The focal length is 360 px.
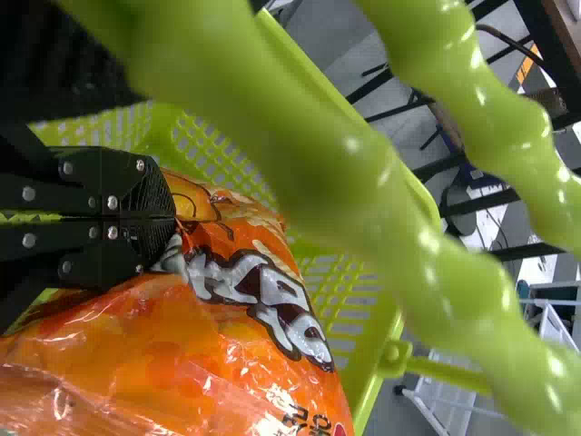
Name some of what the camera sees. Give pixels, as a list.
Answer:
- bag (227, 363)

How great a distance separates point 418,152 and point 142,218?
2.121 meters

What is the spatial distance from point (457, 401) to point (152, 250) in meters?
1.798

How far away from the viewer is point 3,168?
0.104m

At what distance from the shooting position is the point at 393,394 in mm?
1459

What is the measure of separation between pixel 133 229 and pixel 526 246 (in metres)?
1.854

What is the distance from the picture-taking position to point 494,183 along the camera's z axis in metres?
2.193

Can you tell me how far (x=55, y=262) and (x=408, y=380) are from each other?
5.468ft

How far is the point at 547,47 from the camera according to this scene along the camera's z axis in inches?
29.89

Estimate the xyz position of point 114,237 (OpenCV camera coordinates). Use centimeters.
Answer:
(-6.4, 0.8, 12.8)

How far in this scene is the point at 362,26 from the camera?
1.820 meters

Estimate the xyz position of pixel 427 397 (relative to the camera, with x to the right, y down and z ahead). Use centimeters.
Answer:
(54.0, 74.1, 144.5)

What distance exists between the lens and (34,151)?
0.330 feet

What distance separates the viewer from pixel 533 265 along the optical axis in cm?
259.6

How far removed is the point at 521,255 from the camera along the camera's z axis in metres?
1.629
